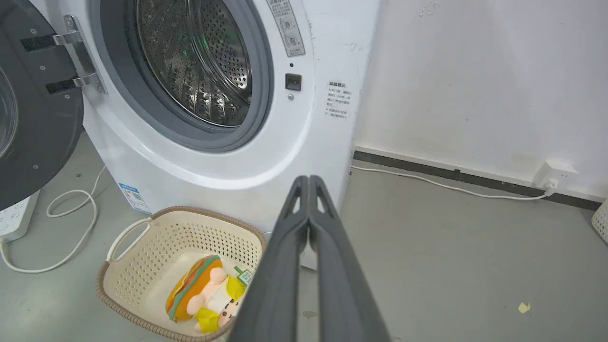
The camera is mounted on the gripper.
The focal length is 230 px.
### How distant is the surface at (x=364, y=63) from the surface at (x=145, y=87) (centimeters)?
45.2 cm.

### I'm wondering how far the surface at (x=197, y=125) is from the surface at (x=102, y=221). In centimeters, please.
50.2 cm.

### what's the real distance the surface at (x=429, y=167) to the surface at (x=462, y=143)
In centimeters, please.
14.1 cm.

### I want to know how far the surface at (x=364, y=63) is from the camera. In centimeters, please.
26.6 cm.

### Is the surface at (x=429, y=167) more in the foreground than the surface at (x=197, y=125)? True or false?
False.

### Distance of the surface at (x=151, y=57) from the lens (centimeters)?
47.9 cm.

### Is it the case that the surface at (x=145, y=87) lies farther from the camera than the surface at (x=462, y=143)? True or false?
False.

### How far is the surface at (x=102, y=221) from me, looking through this camera (centimeters)?
70.8 cm.

